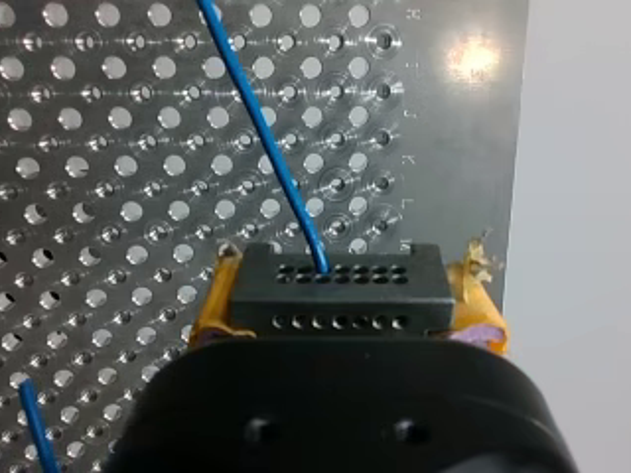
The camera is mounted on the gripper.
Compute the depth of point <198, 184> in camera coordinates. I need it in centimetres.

About 29.4 centimetres from the camera.

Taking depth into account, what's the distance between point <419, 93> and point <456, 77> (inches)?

Approximately 0.8 inches.

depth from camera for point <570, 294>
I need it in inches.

It's about 13.8 inches away.

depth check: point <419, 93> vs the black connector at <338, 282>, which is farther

Farther: point <419, 93>

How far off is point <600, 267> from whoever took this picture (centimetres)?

I'd say 34.8 centimetres.

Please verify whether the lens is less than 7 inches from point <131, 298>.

no

